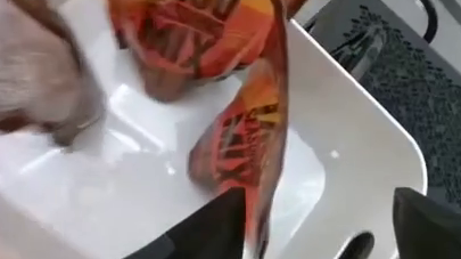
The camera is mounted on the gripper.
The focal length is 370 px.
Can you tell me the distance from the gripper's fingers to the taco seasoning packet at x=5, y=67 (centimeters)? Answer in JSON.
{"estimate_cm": 9.3}
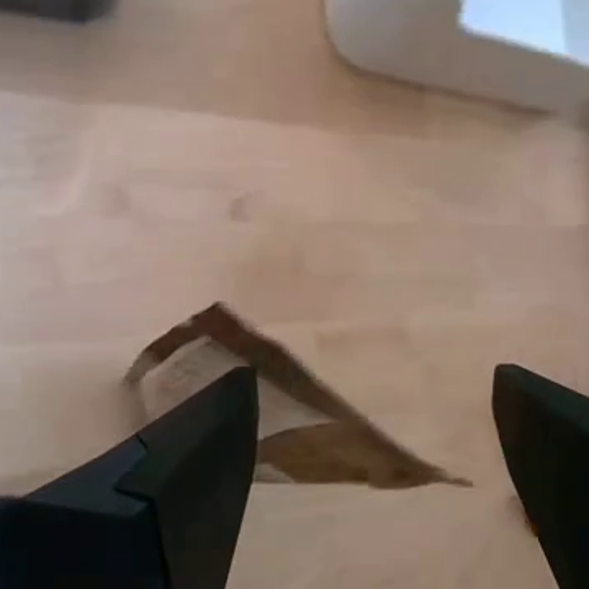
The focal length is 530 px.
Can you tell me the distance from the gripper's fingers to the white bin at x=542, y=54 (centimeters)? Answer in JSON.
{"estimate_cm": 21.8}
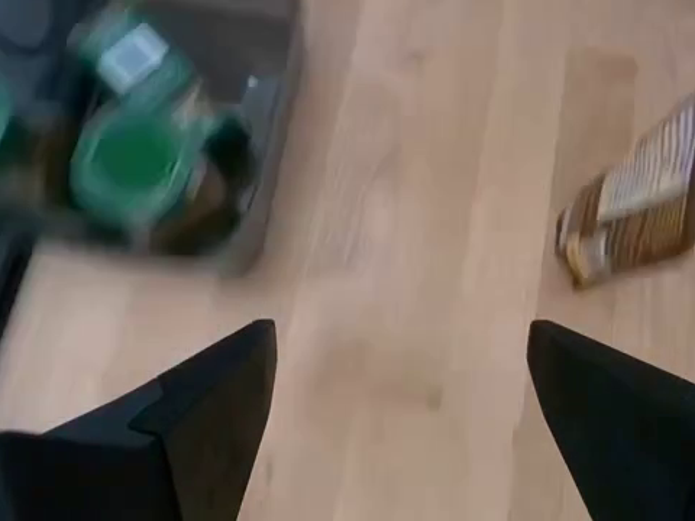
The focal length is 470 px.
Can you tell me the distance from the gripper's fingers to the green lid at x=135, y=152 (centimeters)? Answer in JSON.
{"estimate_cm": 12.9}
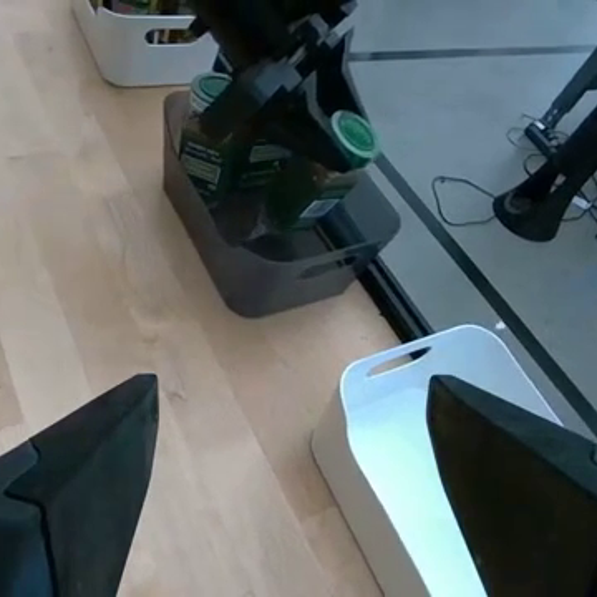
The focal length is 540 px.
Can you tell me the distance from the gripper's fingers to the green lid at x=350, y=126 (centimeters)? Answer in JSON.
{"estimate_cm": 32.5}
